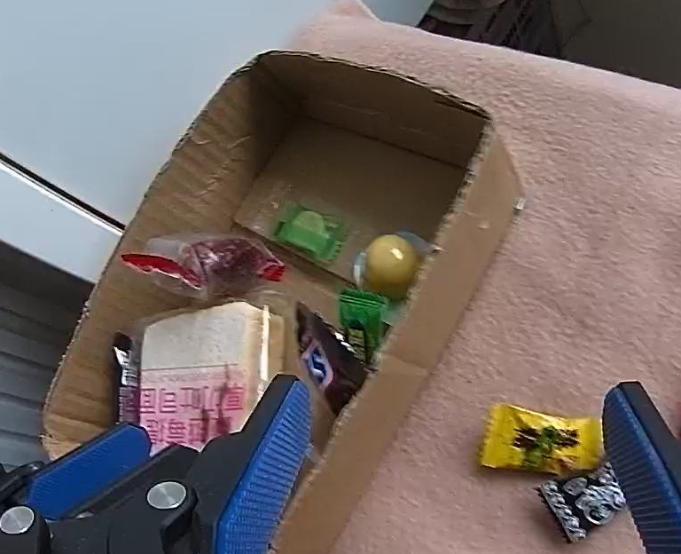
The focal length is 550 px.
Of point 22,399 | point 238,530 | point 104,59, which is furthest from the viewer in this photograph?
point 22,399

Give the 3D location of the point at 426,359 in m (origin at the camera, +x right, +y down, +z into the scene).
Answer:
(0.036, 0.035, 0.231)

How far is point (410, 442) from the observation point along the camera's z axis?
241 millimetres

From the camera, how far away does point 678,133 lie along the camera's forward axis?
219 millimetres

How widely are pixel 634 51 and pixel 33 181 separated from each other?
862mm

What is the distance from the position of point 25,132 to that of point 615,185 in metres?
0.319

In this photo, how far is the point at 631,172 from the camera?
0.226 metres

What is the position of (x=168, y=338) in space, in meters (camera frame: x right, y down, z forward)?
(-0.093, 0.033, 0.281)

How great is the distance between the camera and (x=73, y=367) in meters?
0.290

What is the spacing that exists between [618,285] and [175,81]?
29.6cm

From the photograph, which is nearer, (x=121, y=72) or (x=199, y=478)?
(x=199, y=478)

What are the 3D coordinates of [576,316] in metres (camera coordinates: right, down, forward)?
(0.102, 0.018, 0.222)

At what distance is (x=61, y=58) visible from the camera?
27.1cm

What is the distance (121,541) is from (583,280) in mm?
212

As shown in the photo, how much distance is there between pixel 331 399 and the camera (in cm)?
20.1

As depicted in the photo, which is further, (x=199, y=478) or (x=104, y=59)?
(x=104, y=59)

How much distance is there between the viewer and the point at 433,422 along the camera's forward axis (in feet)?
0.784

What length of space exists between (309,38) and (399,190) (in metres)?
0.166

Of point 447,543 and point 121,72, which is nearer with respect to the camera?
point 447,543

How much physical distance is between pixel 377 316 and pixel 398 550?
0.354 ft

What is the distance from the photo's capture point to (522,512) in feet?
0.680

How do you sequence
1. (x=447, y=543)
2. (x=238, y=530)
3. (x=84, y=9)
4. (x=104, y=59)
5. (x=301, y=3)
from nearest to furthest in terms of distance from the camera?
1. (x=238, y=530)
2. (x=447, y=543)
3. (x=84, y=9)
4. (x=104, y=59)
5. (x=301, y=3)

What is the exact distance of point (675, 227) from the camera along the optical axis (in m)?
0.210
